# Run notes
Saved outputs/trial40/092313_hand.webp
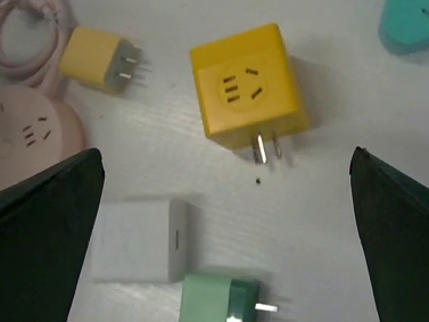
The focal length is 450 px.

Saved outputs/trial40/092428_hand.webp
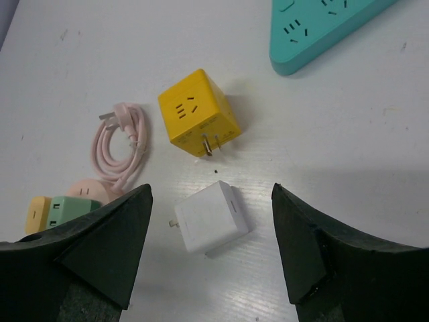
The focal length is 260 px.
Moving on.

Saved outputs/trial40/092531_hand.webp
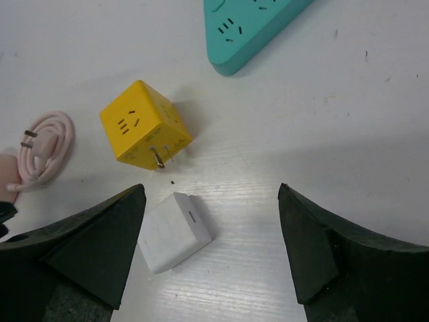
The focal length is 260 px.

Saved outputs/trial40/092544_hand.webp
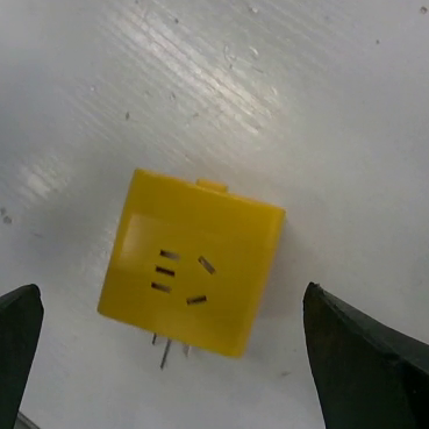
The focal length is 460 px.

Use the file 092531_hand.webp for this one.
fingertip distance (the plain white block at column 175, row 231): 101 mm
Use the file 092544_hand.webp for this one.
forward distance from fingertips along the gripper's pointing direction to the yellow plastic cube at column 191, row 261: 20 mm
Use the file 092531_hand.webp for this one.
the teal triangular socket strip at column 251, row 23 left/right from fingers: right: 34 mm
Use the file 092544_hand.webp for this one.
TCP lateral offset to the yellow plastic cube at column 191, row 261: right: 7 mm
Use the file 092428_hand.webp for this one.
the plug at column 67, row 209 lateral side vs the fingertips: left
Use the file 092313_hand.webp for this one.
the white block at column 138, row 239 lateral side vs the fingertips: left
